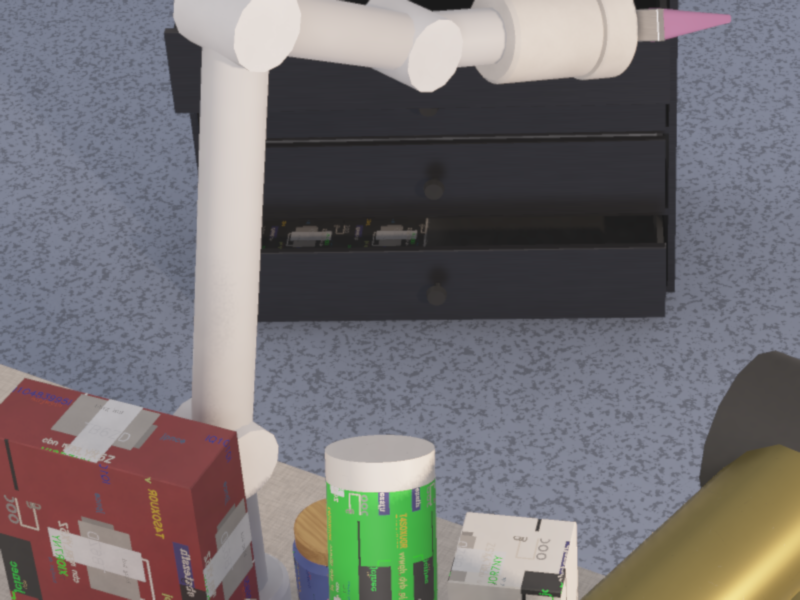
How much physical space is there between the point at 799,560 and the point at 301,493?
70.8 centimetres

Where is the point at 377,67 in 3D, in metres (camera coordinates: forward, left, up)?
(1.529, 0.015, 0.158)

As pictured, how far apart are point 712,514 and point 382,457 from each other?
0.17 m

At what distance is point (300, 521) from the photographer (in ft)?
4.86

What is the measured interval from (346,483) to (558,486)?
165.4cm

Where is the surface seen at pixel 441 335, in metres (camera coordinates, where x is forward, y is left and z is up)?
(3.017, -0.056, -0.048)

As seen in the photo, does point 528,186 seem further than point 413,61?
Yes

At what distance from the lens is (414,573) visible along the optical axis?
3.698ft

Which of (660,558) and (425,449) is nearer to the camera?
(660,558)

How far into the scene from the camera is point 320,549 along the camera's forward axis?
145.9cm

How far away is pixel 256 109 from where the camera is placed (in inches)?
54.26

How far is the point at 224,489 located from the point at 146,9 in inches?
98.44

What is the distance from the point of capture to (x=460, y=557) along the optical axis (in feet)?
4.47

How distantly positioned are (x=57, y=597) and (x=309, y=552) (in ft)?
0.57

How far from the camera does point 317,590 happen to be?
147.8 cm

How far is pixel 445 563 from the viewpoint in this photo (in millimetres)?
1634

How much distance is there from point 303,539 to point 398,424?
1.40 metres

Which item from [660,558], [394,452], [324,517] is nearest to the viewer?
[660,558]

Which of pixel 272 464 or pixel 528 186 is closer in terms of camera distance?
pixel 272 464

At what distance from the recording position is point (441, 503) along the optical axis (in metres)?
2.74

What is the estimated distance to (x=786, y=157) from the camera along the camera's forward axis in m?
3.32

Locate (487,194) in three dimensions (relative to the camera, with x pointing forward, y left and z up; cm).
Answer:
(297.5, -11.6, 14.0)

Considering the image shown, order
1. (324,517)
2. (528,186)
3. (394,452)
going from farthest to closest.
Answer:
(528,186), (324,517), (394,452)
